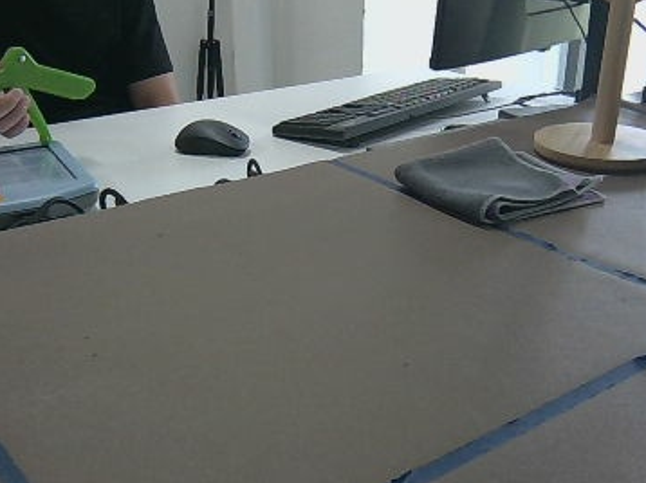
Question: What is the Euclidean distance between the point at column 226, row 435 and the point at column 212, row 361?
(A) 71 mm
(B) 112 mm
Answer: A

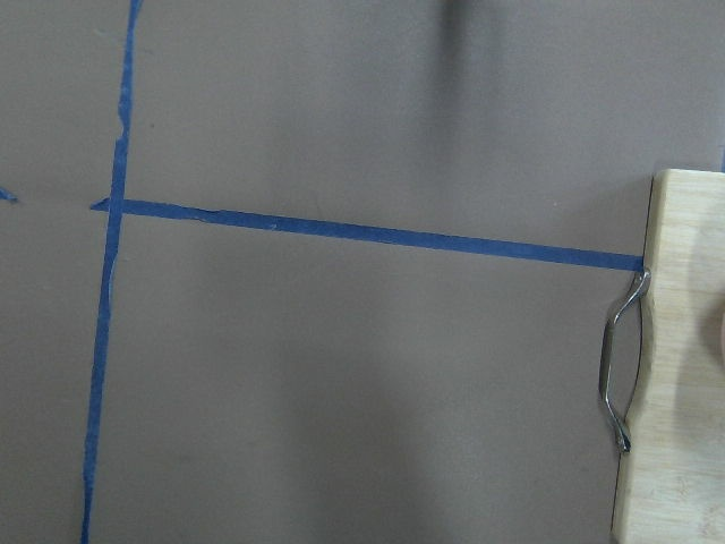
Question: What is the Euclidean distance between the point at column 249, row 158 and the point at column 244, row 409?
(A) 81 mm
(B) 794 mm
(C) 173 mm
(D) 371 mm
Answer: C

